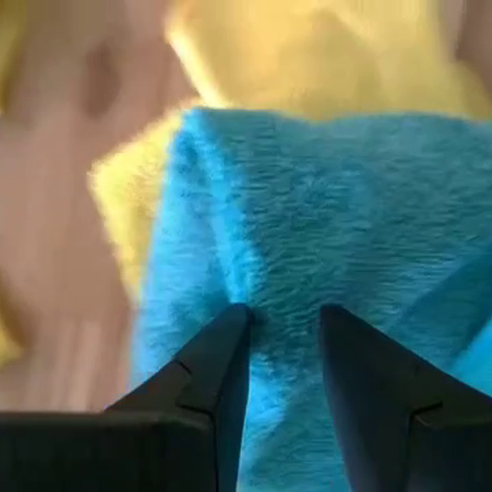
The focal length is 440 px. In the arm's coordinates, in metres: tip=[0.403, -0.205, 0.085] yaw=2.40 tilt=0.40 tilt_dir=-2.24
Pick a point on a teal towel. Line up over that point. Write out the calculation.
Teal towel: pixel (280, 275)
Going straight down, the gripper lands at: (290, 327)
Gap right in the image ~ -0.002 m
Gap up in the image ~ 0.013 m
Image right, in the arm's axes = (cos(yaw), sin(yaw)) = (cos(2.40), sin(2.40)) = (-0.737, 0.675)
Image up, in the arm's axes = (-sin(yaw), cos(yaw)) = (-0.675, -0.737)
Move = gap right * image right + gap up * image up = -0.002 * (-0.737, 0.675) + 0.013 * (-0.675, -0.737) = (-0.007, -0.011) m
New position = tip + move = (0.403, -0.205) + (-0.007, -0.011) = (0.396, -0.216) m
Distance to move = sqrt((-0.007)**2 + (-0.011)**2) = 0.013 m
Already lined up (within 0.02 m)? 0.013 < 0.02, so yes
